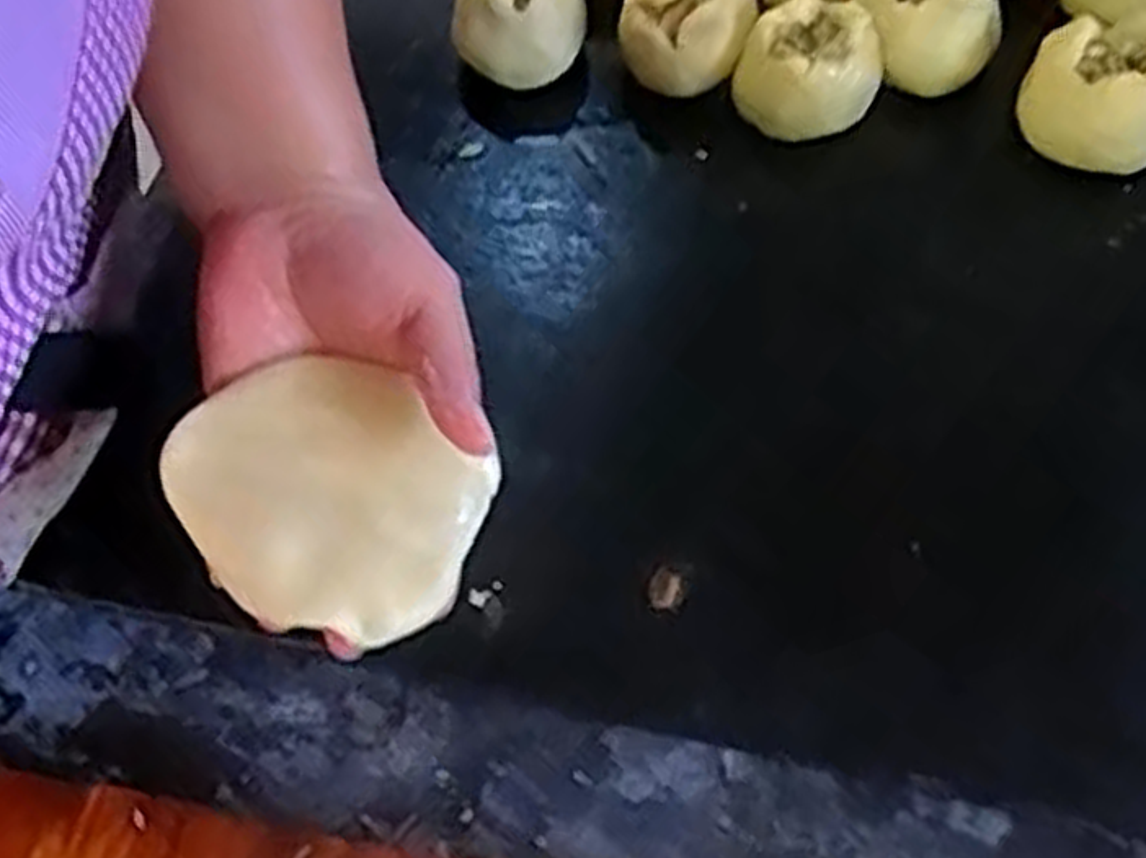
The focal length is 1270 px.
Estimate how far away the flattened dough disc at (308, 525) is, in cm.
44.4
